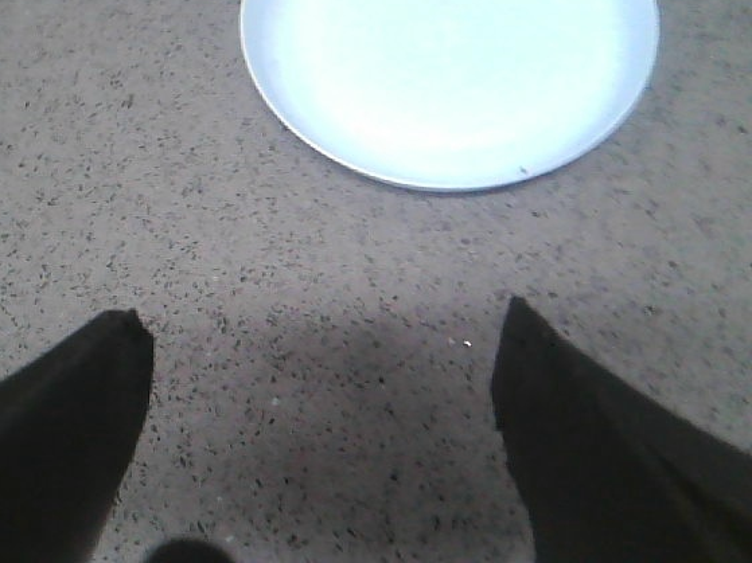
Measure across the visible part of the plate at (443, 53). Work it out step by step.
True span ≈ 18.0 cm
Opposite edges: (244, 54), (655, 54)
Span in the image = 655 − 244 = 411 px
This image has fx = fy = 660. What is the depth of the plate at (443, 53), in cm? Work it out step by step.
Distance from the camera = focal length × true span ÷ span in the image = 660 × 18.0 ÷ 411 = 28.9 cm
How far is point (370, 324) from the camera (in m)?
0.263
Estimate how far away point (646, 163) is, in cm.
28.4
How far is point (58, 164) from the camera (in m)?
0.310
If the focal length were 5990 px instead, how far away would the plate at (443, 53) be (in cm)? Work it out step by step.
Distance from the camera = focal length × true span ÷ span in the image = 5990 × 18.0 ÷ 411 = 262.3 cm
